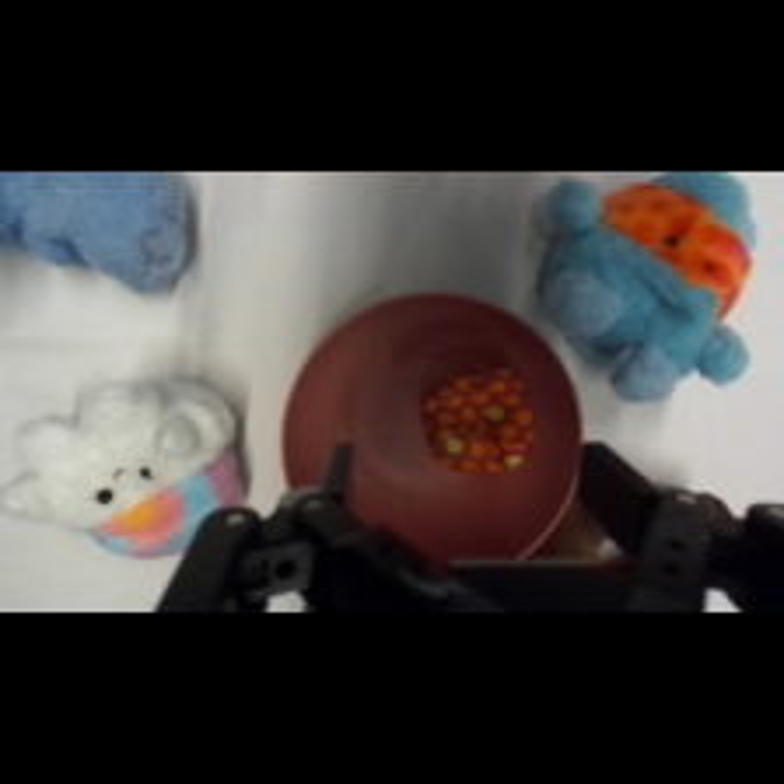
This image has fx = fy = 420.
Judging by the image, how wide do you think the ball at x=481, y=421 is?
I'd estimate 0.073 m.
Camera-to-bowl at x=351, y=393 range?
0.289 m or so.
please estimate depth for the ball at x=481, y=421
The ball at x=481, y=421 sits about 0.292 m away.
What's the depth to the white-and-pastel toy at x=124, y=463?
The white-and-pastel toy at x=124, y=463 sits about 0.250 m away.
